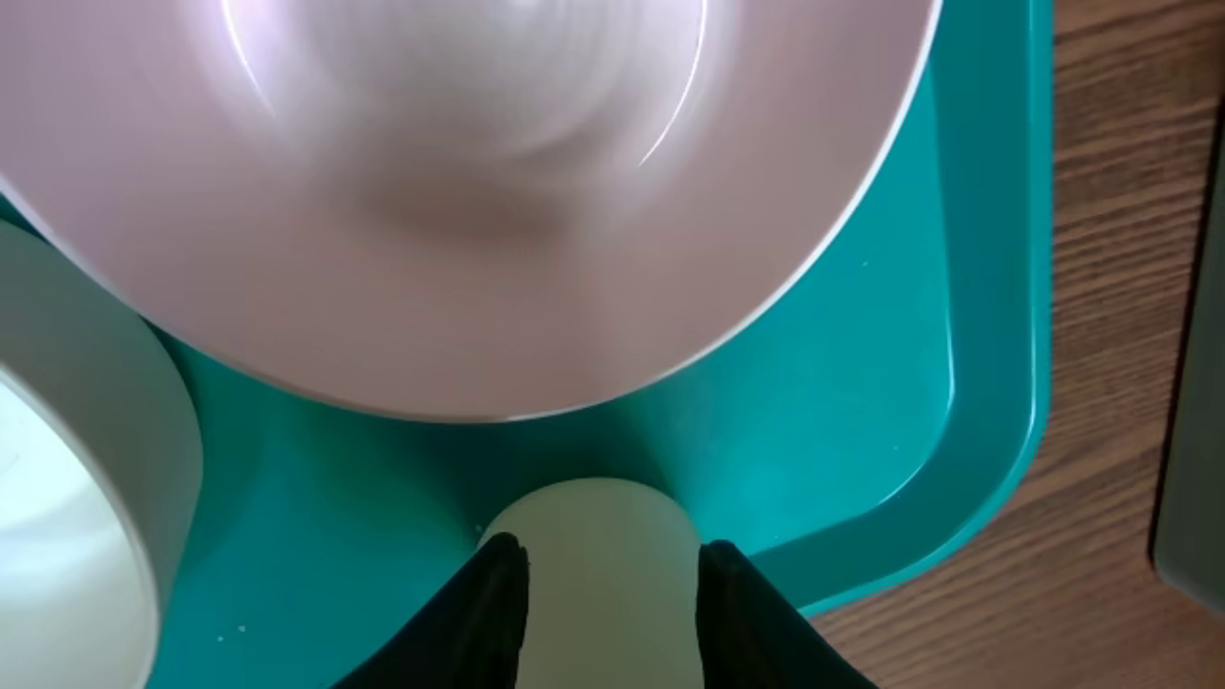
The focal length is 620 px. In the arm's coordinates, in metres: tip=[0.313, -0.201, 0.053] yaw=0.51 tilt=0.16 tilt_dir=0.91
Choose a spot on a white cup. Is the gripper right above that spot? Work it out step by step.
White cup: at (582, 563)
Going straight down, the gripper lands at: (575, 394)
Error right in the image ~ -0.003 m
Error up in the image ~ -0.017 m
Image right, in the arm's axes = (cos(yaw), sin(yaw)) = (cos(0.51), sin(0.51)) = (0.873, 0.488)
Image up, in the arm's axes = (-sin(yaw), cos(yaw)) = (-0.488, 0.873)
Move = error right * image right + error up * image up = -0.003 * (0.873, 0.488) + (-0.017) * (-0.488, 0.873) = (0.006, -0.016) m
Target = tip + move = (0.313, -0.201) + (0.006, -0.016) = (0.319, -0.217) m
Distance to move = sqrt(0.006**2 + (-0.016)**2) = 0.017 m
Lined up (within 0.02 m)? 0.017 < 0.02, so yes
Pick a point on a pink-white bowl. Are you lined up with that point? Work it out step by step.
Pink-white bowl: at (479, 173)
Going straight down, the gripper lands at: (575, 394)
Error right in the image ~ -0.019 m
Error up in the image ~ 0.053 m
Image right, in the arm's axes = (cos(yaw), sin(yaw)) = (cos(0.51), sin(0.51)) = (0.873, 0.488)
Image up, in the arm's axes = (-sin(yaw), cos(yaw)) = (-0.488, 0.873)
Move = error right * image right + error up * image up = -0.019 * (0.873, 0.488) + 0.053 * (-0.488, 0.873) = (-0.042, 0.037) m
Target = tip + move = (0.313, -0.201) + (-0.042, 0.037) = (0.271, -0.164) m
Distance to move = sqrt((-0.042)**2 + 0.037**2) = 0.056 m
Lined up (within 0.02 m)? 0.056 >= 0.02, so no
